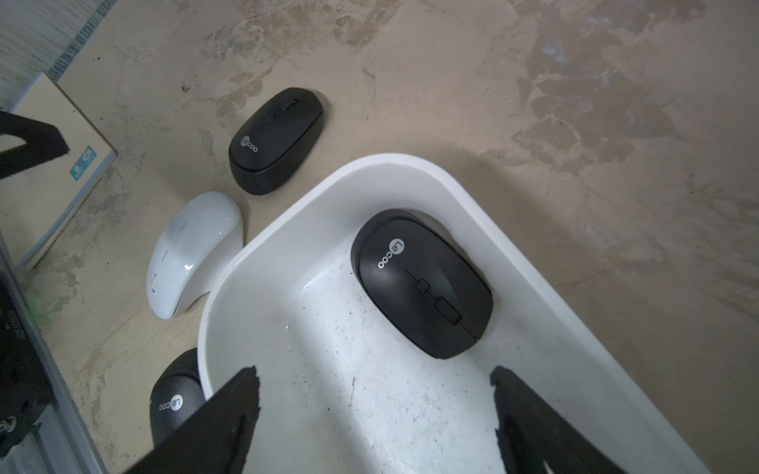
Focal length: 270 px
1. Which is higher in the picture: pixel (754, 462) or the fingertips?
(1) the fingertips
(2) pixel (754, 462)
(1)
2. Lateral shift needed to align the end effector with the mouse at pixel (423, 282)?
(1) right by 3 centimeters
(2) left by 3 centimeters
(1)
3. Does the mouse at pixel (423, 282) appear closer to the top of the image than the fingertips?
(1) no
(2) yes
(2)
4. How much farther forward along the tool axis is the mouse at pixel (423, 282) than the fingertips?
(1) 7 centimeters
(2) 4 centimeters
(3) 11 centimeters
(1)
